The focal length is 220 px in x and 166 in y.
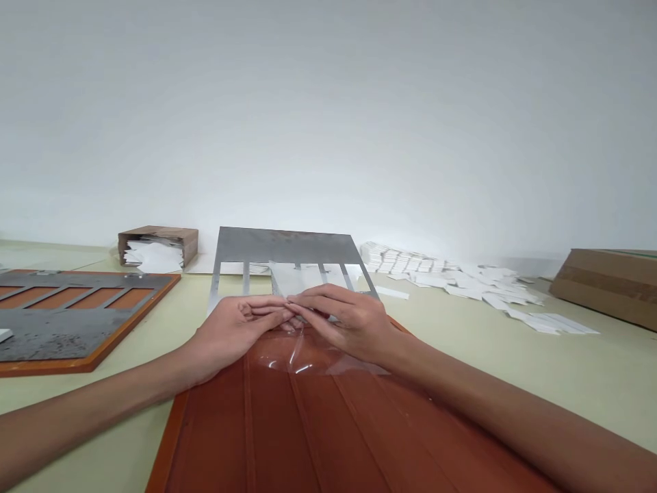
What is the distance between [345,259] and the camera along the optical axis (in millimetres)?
446

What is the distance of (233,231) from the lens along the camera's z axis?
1.282 feet

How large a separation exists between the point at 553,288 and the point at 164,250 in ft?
3.563

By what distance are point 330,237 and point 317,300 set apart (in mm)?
274

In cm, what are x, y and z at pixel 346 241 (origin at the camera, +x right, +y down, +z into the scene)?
(3.8, -1.4, 48.7)

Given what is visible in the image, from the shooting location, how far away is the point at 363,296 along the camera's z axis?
0.728 ft

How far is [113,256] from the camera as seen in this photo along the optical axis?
471 mm

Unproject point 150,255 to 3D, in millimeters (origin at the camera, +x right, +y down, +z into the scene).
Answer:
(-420, 28, 465)

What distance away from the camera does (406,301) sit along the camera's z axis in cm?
52.1

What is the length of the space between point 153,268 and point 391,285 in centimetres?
58.9

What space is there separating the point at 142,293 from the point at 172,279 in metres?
0.076

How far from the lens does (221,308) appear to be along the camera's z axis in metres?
0.217

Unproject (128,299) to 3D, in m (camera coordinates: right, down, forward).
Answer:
(-0.319, 0.113, 0.311)

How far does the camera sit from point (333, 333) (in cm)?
22.3

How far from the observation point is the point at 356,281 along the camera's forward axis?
414 millimetres

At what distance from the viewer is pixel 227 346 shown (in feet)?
0.618
